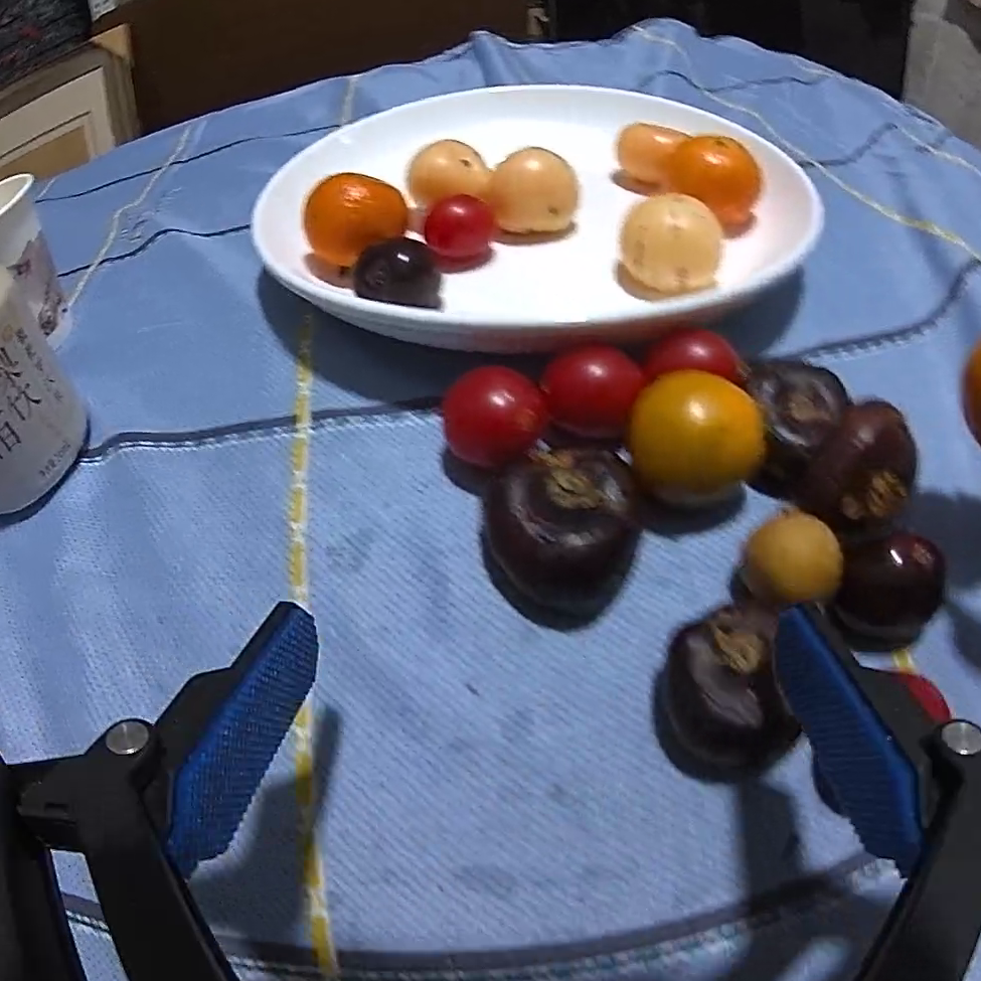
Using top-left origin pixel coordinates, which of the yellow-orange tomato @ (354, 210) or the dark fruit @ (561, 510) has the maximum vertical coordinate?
the dark fruit
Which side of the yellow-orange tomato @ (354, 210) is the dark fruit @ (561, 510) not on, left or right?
left
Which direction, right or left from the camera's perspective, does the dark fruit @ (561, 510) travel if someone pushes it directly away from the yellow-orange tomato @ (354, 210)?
right
